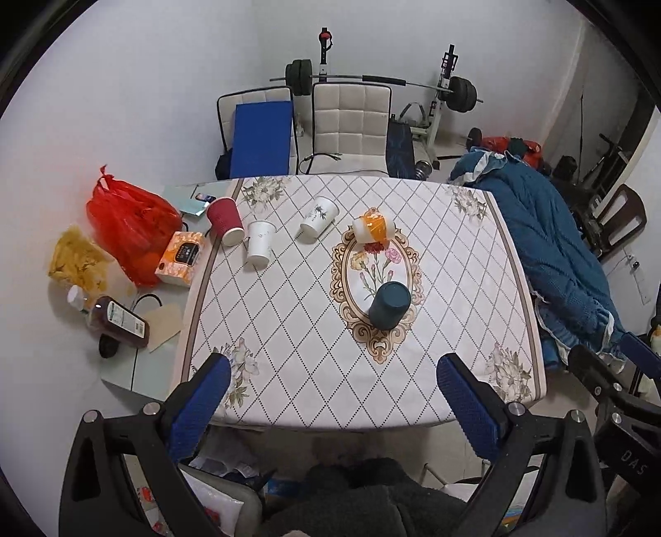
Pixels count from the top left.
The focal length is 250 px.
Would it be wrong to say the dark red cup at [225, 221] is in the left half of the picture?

No.

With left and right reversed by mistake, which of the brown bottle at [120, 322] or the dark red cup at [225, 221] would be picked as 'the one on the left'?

The dark red cup.

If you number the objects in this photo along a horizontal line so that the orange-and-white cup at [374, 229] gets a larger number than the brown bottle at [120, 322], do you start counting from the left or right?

Left.

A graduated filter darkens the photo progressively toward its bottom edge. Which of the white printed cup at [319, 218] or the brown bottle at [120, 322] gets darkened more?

The brown bottle.

